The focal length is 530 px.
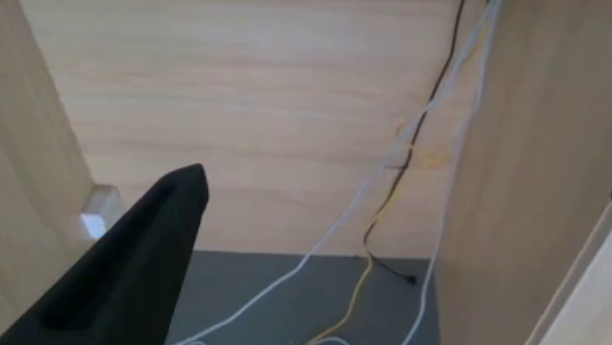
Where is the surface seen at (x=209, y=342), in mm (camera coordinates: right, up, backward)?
(-197, -355, -1143)

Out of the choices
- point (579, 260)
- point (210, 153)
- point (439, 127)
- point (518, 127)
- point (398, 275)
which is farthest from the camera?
point (398, 275)

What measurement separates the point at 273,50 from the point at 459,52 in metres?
0.306

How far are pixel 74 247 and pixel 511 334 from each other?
830 millimetres

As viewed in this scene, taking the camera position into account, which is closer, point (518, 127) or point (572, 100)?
point (572, 100)

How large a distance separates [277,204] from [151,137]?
0.284 m

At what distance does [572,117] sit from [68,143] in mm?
878

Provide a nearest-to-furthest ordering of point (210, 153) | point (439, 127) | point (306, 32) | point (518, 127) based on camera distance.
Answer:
point (518, 127)
point (306, 32)
point (439, 127)
point (210, 153)

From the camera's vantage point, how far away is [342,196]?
1.152 m

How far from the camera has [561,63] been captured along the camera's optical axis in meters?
0.590

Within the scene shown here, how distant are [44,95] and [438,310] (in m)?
0.859

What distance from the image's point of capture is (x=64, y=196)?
3.510 feet

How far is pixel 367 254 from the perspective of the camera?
1268 mm

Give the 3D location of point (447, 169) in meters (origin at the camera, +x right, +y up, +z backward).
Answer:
(0.280, 0.001, -1.068)

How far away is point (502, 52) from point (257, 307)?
0.726 metres

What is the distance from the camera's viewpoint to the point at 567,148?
1.825 feet

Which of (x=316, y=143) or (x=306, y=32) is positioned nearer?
(x=306, y=32)

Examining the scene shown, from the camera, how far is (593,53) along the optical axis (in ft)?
1.683

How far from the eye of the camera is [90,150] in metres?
1.125

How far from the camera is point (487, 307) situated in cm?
81.0

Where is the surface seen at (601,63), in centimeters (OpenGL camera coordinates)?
(27.6, 10.2, -49.5)

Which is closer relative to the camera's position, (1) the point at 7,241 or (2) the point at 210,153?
(1) the point at 7,241

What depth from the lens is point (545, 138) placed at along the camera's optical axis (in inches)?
24.31
